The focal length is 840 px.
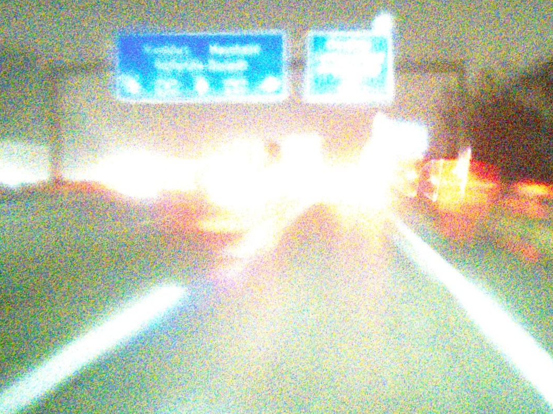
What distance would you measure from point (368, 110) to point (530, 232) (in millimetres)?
26080

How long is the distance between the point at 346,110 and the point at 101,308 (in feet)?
122

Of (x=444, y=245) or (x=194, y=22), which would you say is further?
(x=194, y=22)

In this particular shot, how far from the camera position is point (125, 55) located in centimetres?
4670

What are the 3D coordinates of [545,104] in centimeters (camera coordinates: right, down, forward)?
(1219, -444, 3717)

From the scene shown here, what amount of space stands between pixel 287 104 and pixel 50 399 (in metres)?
40.6

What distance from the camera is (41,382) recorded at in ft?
21.1

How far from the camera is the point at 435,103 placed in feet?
148

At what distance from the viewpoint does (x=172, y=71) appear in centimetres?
4648

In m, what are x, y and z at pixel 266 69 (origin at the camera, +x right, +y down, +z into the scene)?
(-0.57, -7.15, 46.04)

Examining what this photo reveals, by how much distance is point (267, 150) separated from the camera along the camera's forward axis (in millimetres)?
46634

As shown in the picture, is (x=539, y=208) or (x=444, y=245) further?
(x=539, y=208)

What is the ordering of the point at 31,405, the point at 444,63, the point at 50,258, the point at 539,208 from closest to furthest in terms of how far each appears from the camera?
the point at 31,405
the point at 50,258
the point at 539,208
the point at 444,63

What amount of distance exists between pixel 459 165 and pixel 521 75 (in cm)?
860

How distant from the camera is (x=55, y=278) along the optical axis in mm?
12260

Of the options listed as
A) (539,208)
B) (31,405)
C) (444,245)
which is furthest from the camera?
(539,208)

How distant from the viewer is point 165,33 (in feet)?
153

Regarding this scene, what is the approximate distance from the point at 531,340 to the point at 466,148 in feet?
128

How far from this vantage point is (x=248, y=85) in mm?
46172

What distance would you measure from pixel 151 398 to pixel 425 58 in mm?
41185

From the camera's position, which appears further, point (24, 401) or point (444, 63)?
point (444, 63)

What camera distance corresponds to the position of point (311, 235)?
152ft

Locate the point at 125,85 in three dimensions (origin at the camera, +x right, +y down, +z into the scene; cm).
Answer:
(-814, -633, 4670)
